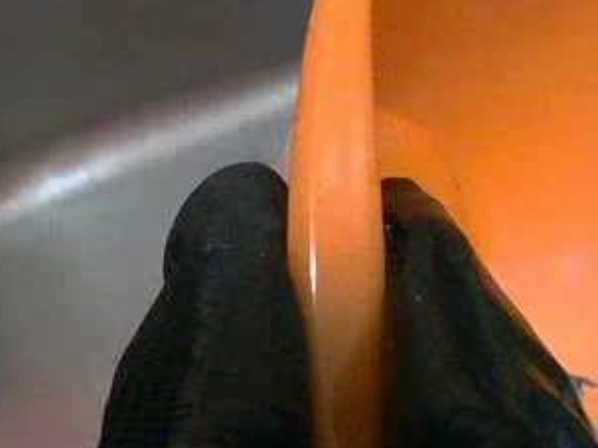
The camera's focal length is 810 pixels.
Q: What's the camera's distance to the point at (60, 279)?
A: Roughly 32.4 centimetres from the viewpoint.
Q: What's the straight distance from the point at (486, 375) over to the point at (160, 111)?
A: My estimate is 30.9 centimetres.
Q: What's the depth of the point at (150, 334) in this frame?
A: 6.8 centimetres, roughly.
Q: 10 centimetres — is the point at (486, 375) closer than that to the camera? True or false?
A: true
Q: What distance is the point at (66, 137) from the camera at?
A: About 33.6 centimetres from the camera.
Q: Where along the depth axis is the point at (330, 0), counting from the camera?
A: It's about 7.8 centimetres away.
